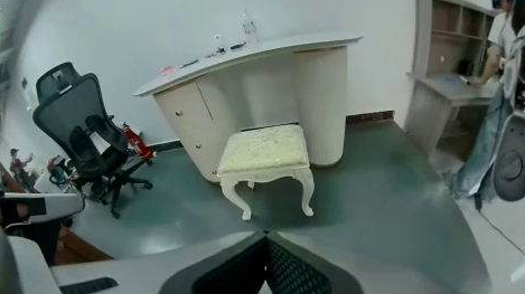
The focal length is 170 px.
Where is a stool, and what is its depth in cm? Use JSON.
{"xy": [262, 154], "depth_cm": 66.0}
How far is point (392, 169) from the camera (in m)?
0.98
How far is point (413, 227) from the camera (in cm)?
67.9
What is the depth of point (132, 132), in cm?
149.8
